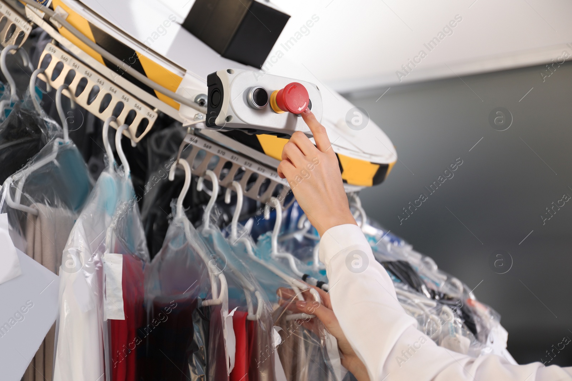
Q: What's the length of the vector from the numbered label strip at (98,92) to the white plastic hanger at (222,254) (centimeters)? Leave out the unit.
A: 34.1
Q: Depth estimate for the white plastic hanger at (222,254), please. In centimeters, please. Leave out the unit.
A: 70.1
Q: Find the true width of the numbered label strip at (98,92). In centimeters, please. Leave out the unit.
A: 5.8
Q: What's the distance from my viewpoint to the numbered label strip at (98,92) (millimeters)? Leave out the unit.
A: 720
